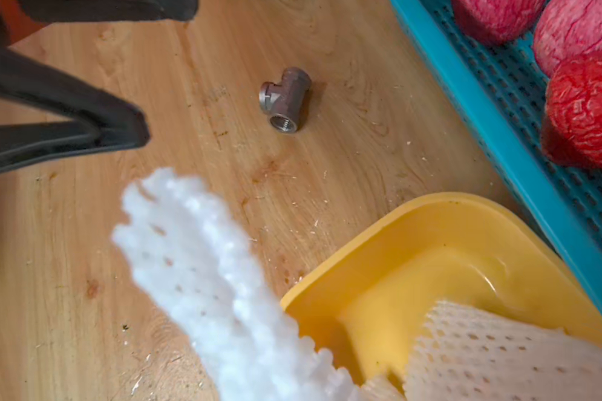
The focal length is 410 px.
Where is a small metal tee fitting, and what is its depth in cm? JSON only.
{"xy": [287, 98], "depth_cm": 33.9}
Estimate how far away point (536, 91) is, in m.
0.32
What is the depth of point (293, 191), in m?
0.33
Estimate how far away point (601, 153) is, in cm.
24.6
